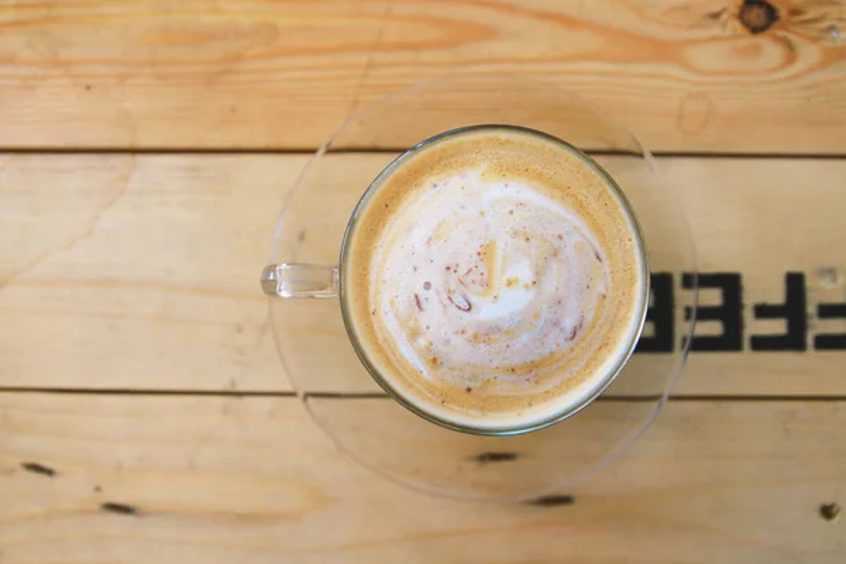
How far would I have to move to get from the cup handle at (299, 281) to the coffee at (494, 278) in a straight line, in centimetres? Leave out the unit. 6.0
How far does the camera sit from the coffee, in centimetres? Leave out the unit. 36.5
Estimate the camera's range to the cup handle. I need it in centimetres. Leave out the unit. 36.4
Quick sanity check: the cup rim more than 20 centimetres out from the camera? yes
